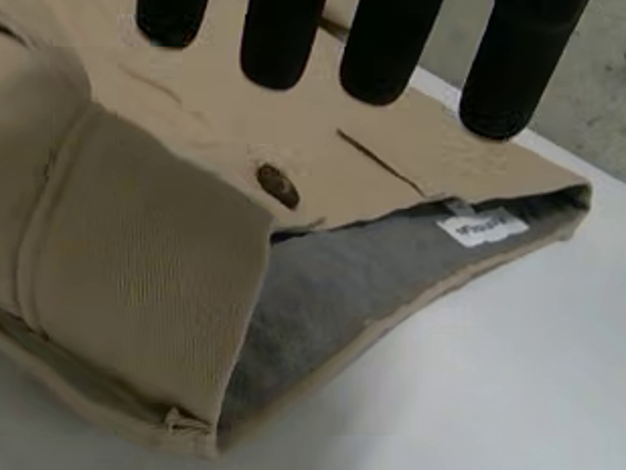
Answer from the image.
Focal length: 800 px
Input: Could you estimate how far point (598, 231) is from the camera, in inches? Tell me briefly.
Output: The estimated depth of point (598, 231) from the camera is 18.5 inches.
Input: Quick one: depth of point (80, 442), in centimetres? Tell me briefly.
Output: In this image, the depth of point (80, 442) is roughly 17.0 centimetres.
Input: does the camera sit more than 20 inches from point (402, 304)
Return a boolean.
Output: false
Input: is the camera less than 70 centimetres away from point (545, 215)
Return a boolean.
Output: true
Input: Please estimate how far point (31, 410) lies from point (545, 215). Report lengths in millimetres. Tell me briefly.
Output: distance from point (31, 410) to point (545, 215) is roughly 319 millimetres
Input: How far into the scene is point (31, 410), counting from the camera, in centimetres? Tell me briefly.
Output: The camera is separated from point (31, 410) by 17.1 centimetres.
